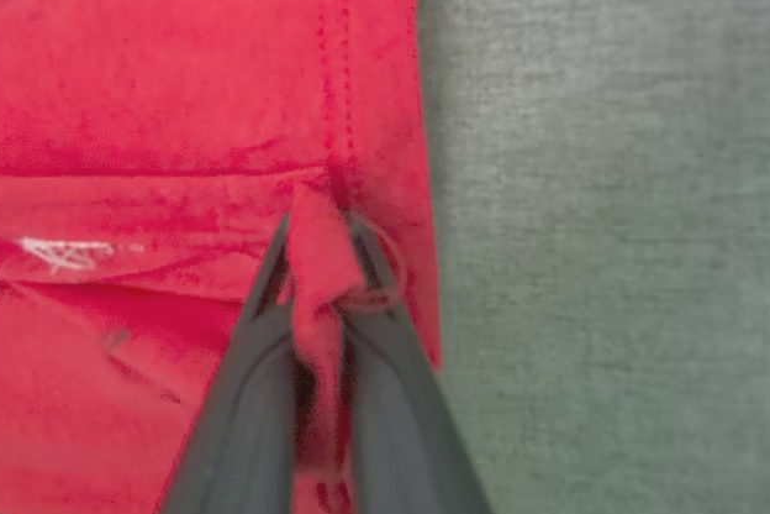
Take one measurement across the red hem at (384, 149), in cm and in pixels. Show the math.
Actual size ≈ 1.4 cm
Opposite edges: (349, 152), (427, 147)
Size in the image = √((427 - 349)² + (152 - 147)²) = 78 px
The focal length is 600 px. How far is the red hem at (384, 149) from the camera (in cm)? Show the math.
Depth = focal length · actual size / size in the image = 600 · 1.4 / 78 = 10.8 cm
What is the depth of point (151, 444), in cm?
13.6
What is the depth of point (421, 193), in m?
0.111
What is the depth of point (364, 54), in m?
0.112
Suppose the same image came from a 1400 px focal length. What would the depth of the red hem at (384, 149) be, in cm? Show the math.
Depth = focal length · actual size / size in the image = 1400 · 1.4 / 78 = 25.1 cm
